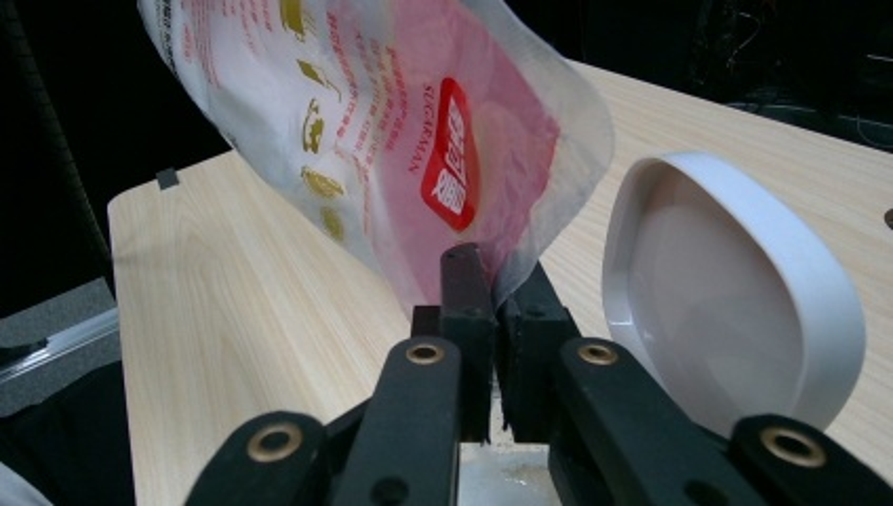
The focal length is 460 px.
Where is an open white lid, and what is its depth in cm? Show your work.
Position in the image: (727, 306)
Edges: (619, 192), (840, 413)
Size in the image = √((840 − 619)² + (413 − 192)²) = 313 px
Actual size ≈ 7.5 cm
Depth = focal length × actual size ÷ size in the image = 460 × 7.5 ÷ 313 = 11.0 cm
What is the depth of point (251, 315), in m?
0.345
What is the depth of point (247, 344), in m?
0.324
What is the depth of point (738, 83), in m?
1.673
